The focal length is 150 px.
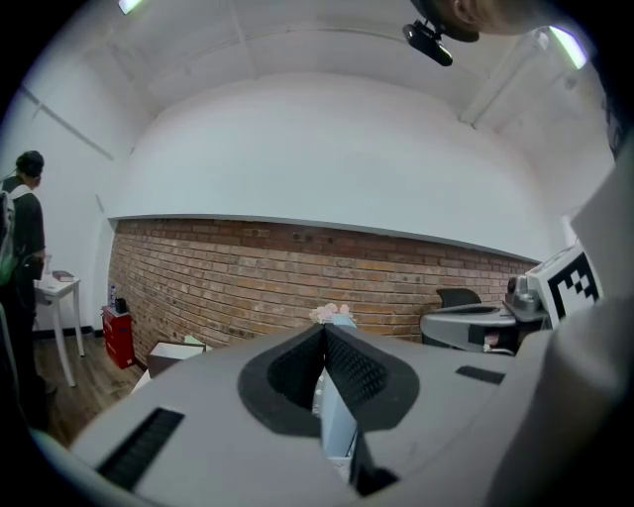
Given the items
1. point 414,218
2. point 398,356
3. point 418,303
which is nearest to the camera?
point 398,356

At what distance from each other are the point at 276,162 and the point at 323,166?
0.257m

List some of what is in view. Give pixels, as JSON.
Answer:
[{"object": "person", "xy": [20, 228]}, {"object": "folder", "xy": [337, 430]}]

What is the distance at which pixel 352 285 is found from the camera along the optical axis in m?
0.765

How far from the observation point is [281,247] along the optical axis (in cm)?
80.2

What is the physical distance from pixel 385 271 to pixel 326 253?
13.44 inches

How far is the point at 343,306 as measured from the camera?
0.633 meters

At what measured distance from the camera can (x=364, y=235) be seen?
2.655 feet

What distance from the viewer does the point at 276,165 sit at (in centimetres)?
72.6

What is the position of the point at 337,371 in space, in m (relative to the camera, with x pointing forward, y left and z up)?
(0.087, -0.012, -0.083)

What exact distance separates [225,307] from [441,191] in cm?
140.5

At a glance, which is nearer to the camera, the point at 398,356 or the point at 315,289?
the point at 398,356

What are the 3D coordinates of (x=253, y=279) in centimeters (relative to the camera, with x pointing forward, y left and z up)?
(77.2, 36.7, -15.3)

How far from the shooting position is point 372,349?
0.227 ft

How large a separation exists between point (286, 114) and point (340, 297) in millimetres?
1235

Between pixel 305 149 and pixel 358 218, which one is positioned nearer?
pixel 358 218

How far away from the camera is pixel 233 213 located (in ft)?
2.263

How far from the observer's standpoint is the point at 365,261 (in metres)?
0.786
